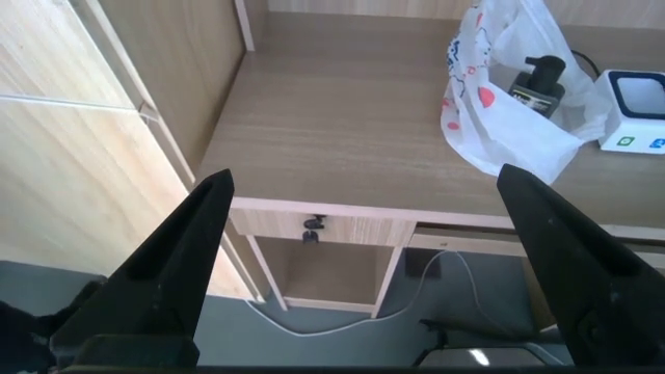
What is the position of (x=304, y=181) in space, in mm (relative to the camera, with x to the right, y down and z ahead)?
(-35, -16, 460)

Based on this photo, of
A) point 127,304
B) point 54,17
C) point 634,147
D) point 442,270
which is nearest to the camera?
point 127,304

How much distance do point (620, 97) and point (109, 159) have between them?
70.8 cm

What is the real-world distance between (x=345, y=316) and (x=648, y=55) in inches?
35.73

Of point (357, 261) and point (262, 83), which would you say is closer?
point (262, 83)

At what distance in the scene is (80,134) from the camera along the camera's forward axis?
0.436m

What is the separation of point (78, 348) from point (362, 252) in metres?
0.974

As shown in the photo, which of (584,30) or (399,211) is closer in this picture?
(399,211)

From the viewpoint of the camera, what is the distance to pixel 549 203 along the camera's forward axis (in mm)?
102

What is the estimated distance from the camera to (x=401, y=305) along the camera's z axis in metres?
1.040

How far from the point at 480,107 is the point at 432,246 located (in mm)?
227

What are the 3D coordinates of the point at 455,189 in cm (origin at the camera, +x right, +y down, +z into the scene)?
(16.3, -0.5, 45.5)

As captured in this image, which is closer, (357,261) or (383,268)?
(383,268)

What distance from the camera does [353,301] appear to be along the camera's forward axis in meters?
0.944

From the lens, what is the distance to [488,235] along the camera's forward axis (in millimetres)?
520

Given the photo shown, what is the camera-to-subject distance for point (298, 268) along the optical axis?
3.237 feet

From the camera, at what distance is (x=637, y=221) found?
1.415 feet

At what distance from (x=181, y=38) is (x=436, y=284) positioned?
3.125 feet

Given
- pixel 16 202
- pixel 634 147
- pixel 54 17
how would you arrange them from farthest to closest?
pixel 16 202, pixel 634 147, pixel 54 17

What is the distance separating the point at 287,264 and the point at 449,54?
653mm

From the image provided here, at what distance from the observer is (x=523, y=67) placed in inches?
22.44

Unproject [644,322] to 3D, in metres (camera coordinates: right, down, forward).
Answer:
(0.064, 0.026, 0.071)

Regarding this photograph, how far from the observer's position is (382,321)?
39.97 inches
